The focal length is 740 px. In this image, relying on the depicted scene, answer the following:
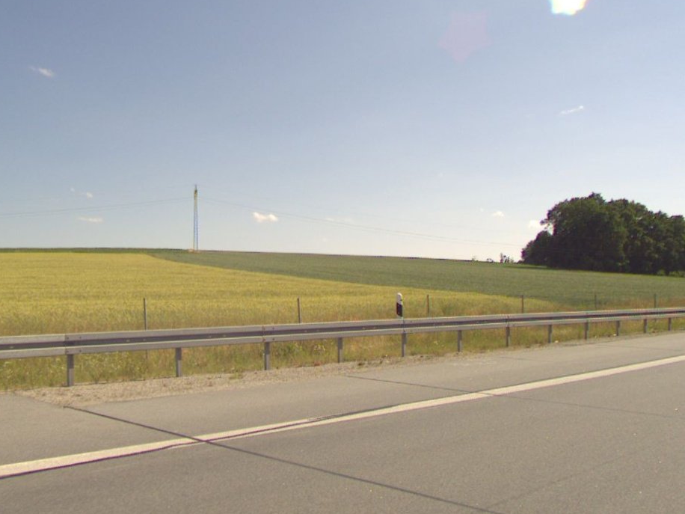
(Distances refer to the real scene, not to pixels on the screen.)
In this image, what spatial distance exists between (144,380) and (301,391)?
115 inches

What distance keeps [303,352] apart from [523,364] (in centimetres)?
469

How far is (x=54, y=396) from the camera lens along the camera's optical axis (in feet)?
29.8

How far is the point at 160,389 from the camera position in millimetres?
10184

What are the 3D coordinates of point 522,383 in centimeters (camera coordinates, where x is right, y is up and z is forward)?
(260, -181, 1162)

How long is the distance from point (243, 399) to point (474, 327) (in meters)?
9.93

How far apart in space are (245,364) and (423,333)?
7019 millimetres

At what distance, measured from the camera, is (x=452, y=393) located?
33.9 ft

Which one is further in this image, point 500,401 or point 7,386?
point 7,386

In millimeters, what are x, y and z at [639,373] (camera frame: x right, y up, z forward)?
(4796, -1864, 13276)

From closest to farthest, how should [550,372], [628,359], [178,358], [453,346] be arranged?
[178,358] < [550,372] < [628,359] < [453,346]

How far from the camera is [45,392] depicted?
30.9 feet

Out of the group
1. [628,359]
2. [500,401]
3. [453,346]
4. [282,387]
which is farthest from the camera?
[453,346]

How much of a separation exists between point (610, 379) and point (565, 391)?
1.81 m

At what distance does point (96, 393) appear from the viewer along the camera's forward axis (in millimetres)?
9693

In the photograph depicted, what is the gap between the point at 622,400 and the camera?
1006 cm

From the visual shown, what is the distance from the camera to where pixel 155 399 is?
29.9 feet

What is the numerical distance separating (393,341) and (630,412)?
10501mm

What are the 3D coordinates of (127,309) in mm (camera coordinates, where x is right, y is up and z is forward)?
(-8823, -2074, 29569)

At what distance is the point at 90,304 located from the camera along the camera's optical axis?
101ft

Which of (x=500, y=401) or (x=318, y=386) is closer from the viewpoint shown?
(x=500, y=401)

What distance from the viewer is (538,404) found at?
381 inches
